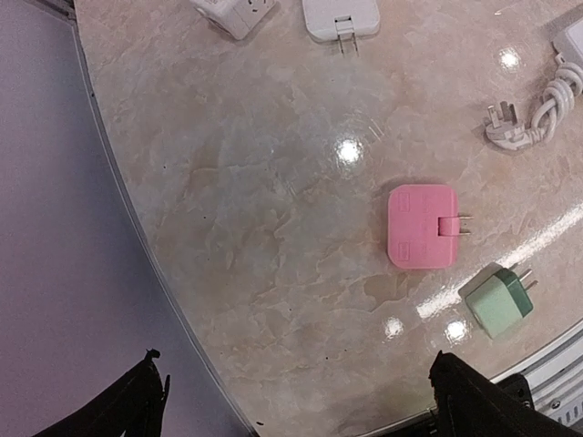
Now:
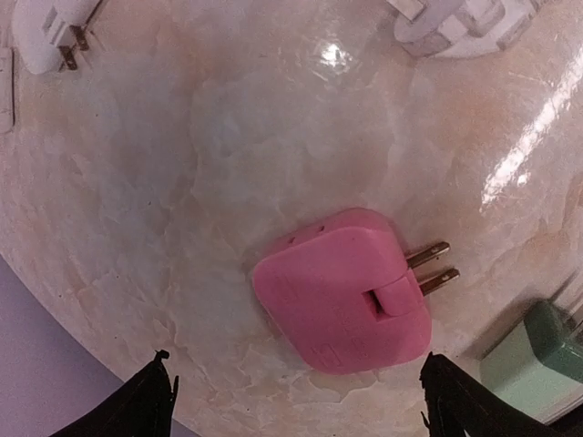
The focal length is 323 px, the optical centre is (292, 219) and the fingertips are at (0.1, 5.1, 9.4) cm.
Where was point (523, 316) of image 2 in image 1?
[492, 276]
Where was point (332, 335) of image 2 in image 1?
[413, 238]
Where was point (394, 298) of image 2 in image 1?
[451, 225]
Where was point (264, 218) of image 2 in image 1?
[400, 173]
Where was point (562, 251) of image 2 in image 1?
[516, 246]
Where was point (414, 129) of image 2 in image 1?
[475, 167]
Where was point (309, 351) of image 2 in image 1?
[396, 246]
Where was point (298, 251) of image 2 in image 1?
[421, 187]
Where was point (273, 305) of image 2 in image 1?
[394, 210]
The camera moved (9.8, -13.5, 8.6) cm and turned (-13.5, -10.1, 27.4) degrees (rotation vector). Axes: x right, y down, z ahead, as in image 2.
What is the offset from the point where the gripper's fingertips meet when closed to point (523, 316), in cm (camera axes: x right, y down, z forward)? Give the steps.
Match in image 1: (492, 276)
Lens distortion: too large to triangulate
Estimated depth ~ 10.9 cm
Right of the camera ~ 9.9 cm
Down from the camera ~ 4.2 cm
From the fingertips = (right, down, depth) - fingertips = (9.9, 4.2, 10.9) - (0.1, 5.1, 9.4) = (9.8, -0.9, 1.5) cm
Is that point where the fingertips would close? no
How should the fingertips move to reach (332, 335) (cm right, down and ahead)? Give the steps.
Match in image 1: (413, 238)
Lens distortion: small
Corrected for the turn = (413, 238) rotated by (13.5, 10.1, -27.4) degrees = (463, 82)
Shift in y = 82 - 335 = -253 px
Pixels from centre = 82 - 219 = -137 px
Depth = (focal length * move down - pixels from centre * move ahead) / shift = (323 * (-13.5) - (-137) * 8.6) / (-253) = (-4360.5 - (-1178.2)) / (-253) = -3182.3 / (-253) = 12.6 cm
Right of the camera ~ 1.6 cm
Down from the camera ~ 4.8 cm
From the fingertips = (right, down, depth) - fingertips = (1.6, 4.8, 12.6) - (0.1, 5.1, 9.4) = (1.5, -0.3, 3.2) cm
Is that point where the fingertips would close? no
